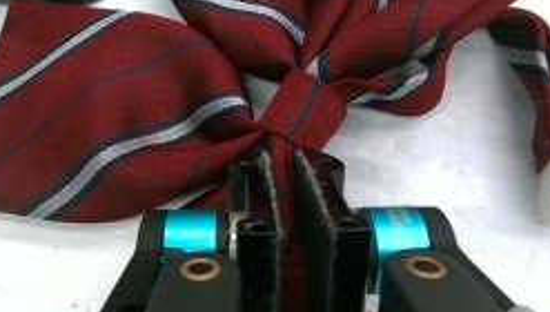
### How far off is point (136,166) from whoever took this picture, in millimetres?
Point (136,166) sits 97 mm from the camera.

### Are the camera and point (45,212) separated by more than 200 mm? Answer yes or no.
No.

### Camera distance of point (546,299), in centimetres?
The range from the camera to point (546,299) is 10.5 cm.

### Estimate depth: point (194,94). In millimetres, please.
The range from the camera to point (194,94) is 99 mm.

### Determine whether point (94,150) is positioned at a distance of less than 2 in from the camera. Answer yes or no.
No.

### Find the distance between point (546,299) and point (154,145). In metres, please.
The distance from point (546,299) to point (154,145) is 0.087 m.

